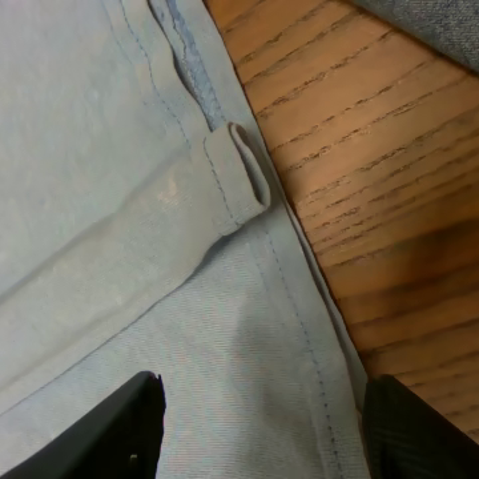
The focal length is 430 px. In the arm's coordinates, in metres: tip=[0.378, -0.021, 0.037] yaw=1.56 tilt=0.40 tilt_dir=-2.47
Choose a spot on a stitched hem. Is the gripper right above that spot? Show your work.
Stitched hem: at (298, 331)
Going straight down, the gripper lands at: (298, 330)
Error right in the image ≈ 0.000 m
Error up in the image ≈ -0.001 m
Image right, in the arm's axes = (cos(yaw), sin(yaw)) = (cos(1.56), sin(1.56)) = (0.011, 1.000)
Image up, in the arm's axes = (-sin(yaw), cos(yaw)) = (-1.000, 0.011)
Move = error right × image right + error up × image up = 0.000 × (0.011, 1.000) + (-0.001) × (-1.000, 0.011) = (0.001, 0.000) m
Goal = tip + move = (0.378, -0.021) + (0.001, 0.000) = (0.379, -0.021) m
Length of the move = √(0.001² + 0.000²) = 0.001 m
Lined up (within 0.02 m)? 0.001 < 0.02, so yes
